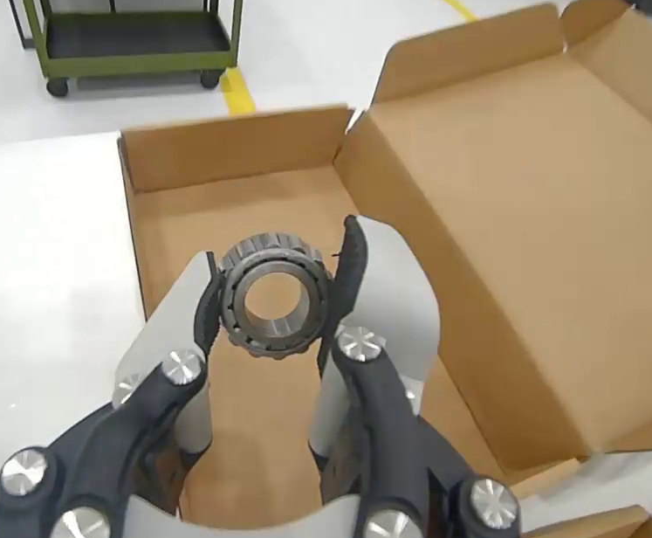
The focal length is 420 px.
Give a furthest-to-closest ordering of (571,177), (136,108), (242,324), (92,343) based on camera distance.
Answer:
(136,108)
(571,177)
(92,343)
(242,324)

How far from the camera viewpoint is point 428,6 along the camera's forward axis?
6.899ft

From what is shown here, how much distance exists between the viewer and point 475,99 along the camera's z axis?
1.246 ft

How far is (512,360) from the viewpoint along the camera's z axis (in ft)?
0.91

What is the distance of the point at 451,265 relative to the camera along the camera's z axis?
313 millimetres

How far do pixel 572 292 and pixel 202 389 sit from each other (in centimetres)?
27.2

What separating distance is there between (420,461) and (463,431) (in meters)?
0.25

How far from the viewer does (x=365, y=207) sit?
1.270ft

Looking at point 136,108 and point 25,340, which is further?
point 136,108

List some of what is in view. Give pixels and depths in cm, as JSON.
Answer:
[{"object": "steel tapered roller bearing", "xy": [275, 304], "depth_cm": 32.0}]

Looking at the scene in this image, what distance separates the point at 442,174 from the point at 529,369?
0.509 feet

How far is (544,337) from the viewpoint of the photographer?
0.27 m

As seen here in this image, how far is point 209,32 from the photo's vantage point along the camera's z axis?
1.38 meters

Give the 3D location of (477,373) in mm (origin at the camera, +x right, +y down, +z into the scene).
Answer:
(99, 70, 297)

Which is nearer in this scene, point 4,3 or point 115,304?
point 115,304

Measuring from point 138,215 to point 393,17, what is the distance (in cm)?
203.1

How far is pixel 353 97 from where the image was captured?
4.999 ft

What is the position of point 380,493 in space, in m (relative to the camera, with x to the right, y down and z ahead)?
(0.008, 0.034, 0.066)
